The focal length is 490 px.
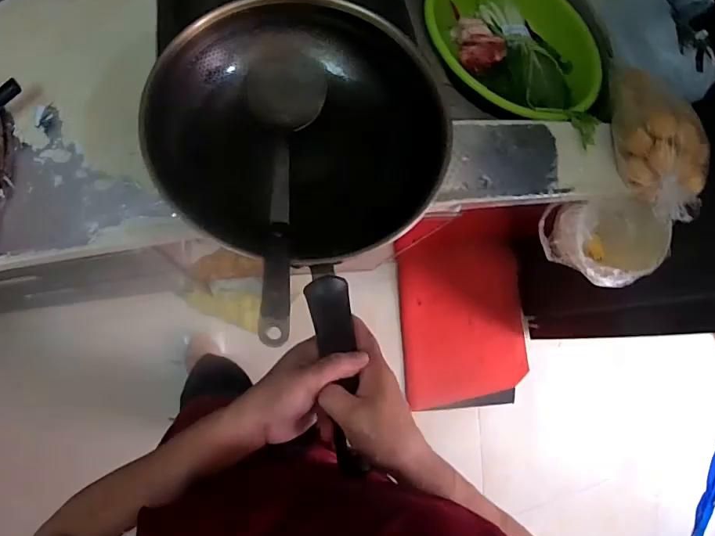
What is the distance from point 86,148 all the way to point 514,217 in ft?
4.14

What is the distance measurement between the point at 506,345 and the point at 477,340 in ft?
0.36

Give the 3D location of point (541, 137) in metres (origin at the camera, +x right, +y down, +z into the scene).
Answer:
(0.263, -0.183, 0.628)

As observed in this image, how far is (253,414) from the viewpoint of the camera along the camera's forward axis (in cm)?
37.0

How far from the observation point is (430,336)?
4.302 feet

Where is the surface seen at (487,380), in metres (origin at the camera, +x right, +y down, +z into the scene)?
(0.382, 0.320, 1.343)

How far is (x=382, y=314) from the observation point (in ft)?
4.35

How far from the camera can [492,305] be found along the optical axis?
138.6 cm

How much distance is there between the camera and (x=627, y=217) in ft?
2.51

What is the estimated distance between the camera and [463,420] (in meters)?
1.32

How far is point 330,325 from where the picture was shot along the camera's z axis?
42.9cm

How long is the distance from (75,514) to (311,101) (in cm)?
50.2

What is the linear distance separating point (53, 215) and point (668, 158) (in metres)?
0.81

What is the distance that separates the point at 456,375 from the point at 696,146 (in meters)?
0.93

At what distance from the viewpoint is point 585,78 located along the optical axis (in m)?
0.72

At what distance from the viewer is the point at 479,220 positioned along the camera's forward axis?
4.629 ft

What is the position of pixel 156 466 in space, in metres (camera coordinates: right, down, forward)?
(-0.157, 0.160, 0.338)
